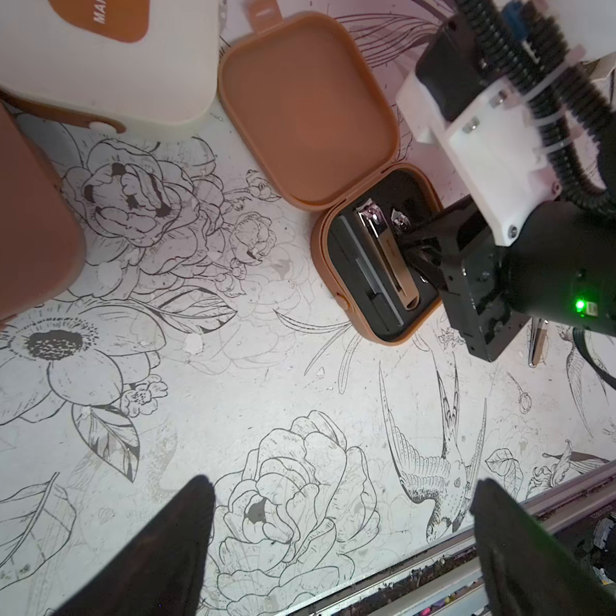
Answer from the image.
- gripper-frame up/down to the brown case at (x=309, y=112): 9 centimetres up.
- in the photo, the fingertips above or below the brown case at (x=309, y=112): Below.
